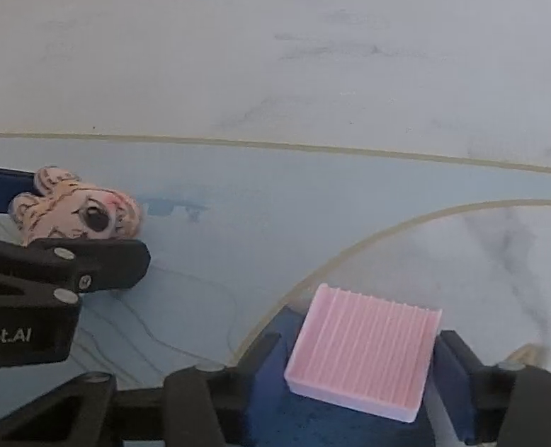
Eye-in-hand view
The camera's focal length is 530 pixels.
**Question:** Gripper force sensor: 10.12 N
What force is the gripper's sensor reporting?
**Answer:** 10.12 N

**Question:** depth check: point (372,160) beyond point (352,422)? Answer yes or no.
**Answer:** yes

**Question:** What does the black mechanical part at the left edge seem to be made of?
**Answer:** It seems to be made of rigid black plastic or coated metal, with screws in it.

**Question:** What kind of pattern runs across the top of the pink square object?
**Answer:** Parallel raised ridges

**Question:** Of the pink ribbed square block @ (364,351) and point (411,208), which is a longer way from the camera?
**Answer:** point (411,208)

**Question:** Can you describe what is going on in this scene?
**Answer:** A pink, roughly square object sits between two dark gripper fingers at the bottom of the view. At the left, a small animal-like figure with a dark eye is behind another black mechanical part. The surface behind them is pale with blue areas, grey marbling and thin gold-coloured lines.

